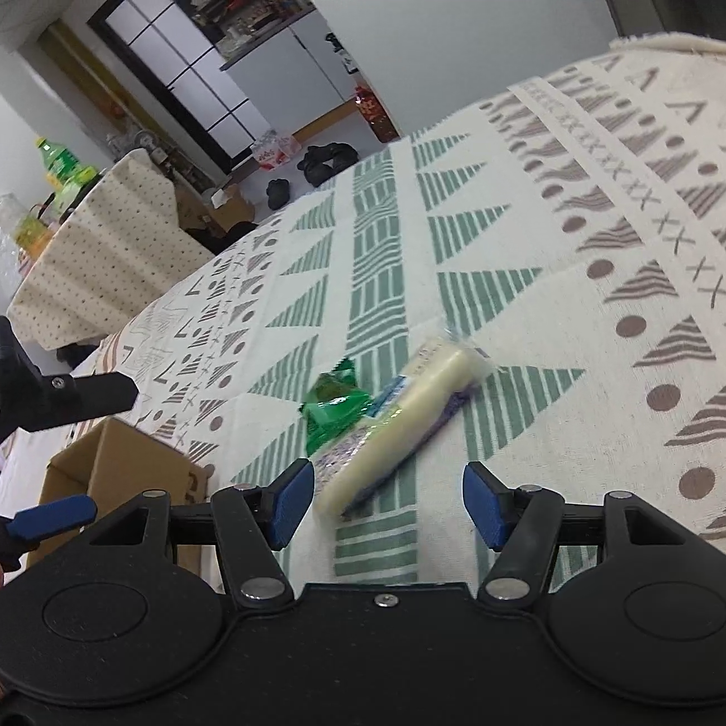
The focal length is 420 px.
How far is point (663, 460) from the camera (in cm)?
15.0
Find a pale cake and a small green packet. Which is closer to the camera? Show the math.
Pale cake: pixel (403, 416), depth ≈ 20.6 cm
Small green packet: pixel (333, 405), depth ≈ 24.1 cm
Depths: 20.6 < 24.1
Closer: pale cake
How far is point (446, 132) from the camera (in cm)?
42.9
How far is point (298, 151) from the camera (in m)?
2.24
